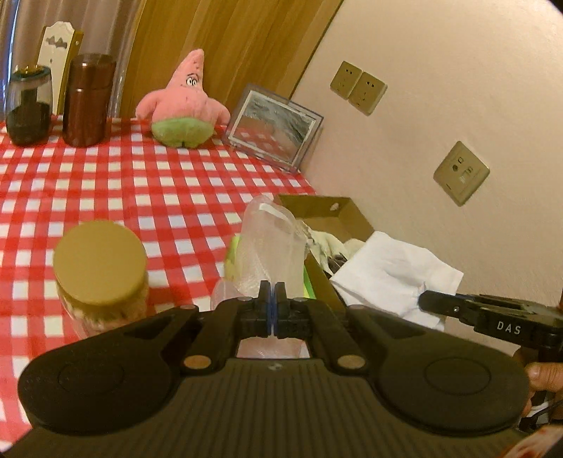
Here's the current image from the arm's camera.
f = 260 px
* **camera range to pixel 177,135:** 0.539 meters
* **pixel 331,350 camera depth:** 0.064 meters
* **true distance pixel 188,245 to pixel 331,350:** 0.372 meters
